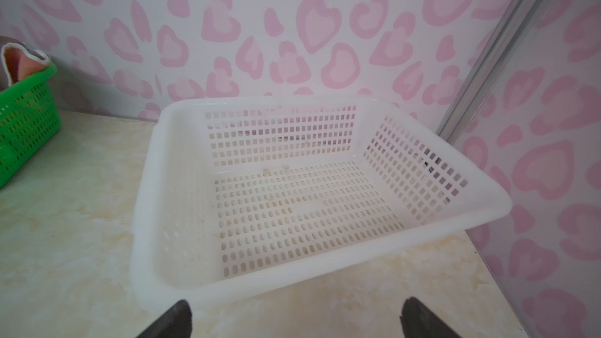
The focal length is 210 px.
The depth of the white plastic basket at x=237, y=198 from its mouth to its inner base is 10.1 centimetres.
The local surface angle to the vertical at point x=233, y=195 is 89 deg.
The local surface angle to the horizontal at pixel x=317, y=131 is 74 deg.
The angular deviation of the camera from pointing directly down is 51 deg.
